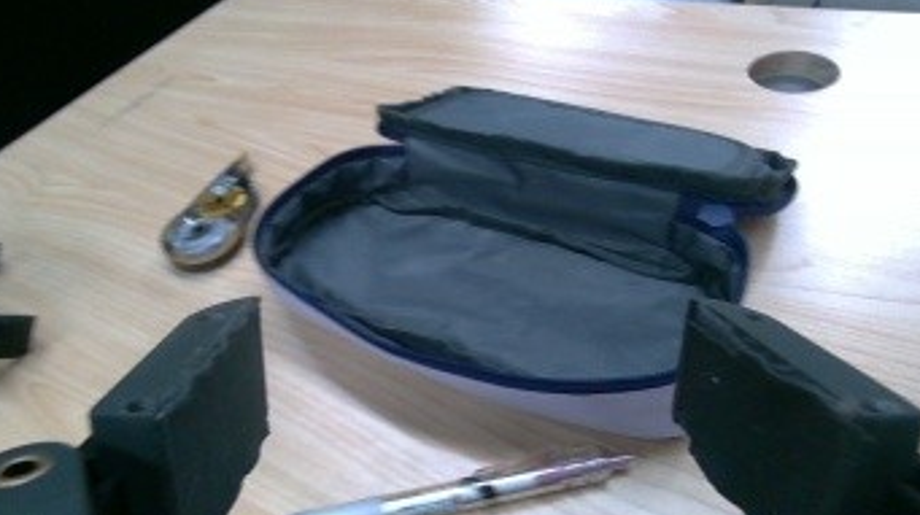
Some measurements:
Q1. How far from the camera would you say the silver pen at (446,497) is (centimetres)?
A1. Depth: 22.6 centimetres.

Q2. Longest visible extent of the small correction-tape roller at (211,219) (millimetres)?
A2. I'd guess 72 millimetres.

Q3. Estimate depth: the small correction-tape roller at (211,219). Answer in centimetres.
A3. 36.2 centimetres or so.

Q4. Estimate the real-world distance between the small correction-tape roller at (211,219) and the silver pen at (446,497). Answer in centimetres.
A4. roughly 23.2 centimetres

